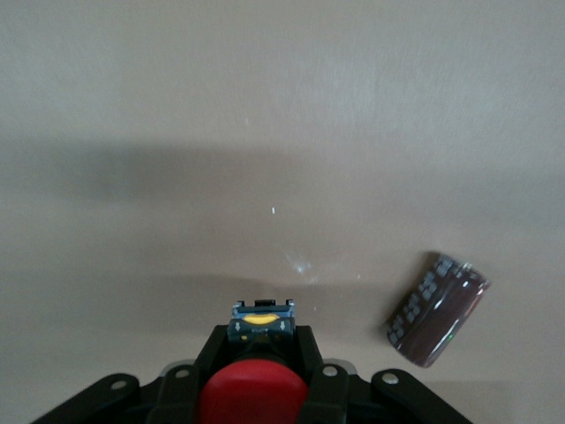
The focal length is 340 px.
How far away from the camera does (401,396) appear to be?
10.1 centimetres

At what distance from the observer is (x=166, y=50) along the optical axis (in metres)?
0.17

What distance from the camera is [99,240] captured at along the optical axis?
7.69 inches

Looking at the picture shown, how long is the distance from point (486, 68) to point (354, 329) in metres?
0.17

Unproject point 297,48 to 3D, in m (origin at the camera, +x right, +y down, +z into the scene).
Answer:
(0.006, -0.086, 0.175)

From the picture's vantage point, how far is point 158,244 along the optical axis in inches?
7.75

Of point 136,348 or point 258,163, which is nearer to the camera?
point 258,163

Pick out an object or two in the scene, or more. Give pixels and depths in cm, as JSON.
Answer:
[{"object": "red button", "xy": [252, 391], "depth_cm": 10.3}]

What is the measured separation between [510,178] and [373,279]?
0.10 meters

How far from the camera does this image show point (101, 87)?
6.94 inches

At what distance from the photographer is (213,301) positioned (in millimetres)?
206

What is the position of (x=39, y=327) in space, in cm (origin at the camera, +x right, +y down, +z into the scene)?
(-15.0, 6.8, 20.7)

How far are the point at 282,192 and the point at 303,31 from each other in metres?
0.08

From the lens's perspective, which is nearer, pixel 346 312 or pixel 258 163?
pixel 258 163

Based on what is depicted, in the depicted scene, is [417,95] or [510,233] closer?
[417,95]

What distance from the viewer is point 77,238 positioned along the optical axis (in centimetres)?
19.5

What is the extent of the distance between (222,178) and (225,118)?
3.2cm

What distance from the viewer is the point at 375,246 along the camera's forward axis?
0.20 meters
